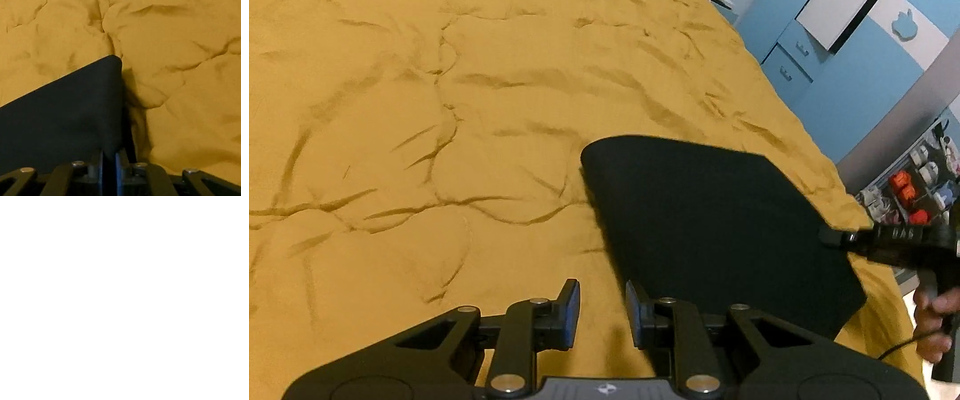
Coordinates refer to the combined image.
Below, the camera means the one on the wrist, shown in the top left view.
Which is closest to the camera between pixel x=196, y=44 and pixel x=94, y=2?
pixel x=196, y=44
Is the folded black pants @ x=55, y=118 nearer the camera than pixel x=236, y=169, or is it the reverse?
pixel x=236, y=169
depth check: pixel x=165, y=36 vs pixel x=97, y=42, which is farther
pixel x=97, y=42
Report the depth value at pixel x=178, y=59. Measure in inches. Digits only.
8.6
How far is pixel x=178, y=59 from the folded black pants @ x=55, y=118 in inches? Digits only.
5.0
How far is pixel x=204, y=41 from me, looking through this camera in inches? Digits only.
8.3
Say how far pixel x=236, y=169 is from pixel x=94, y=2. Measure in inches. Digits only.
12.6
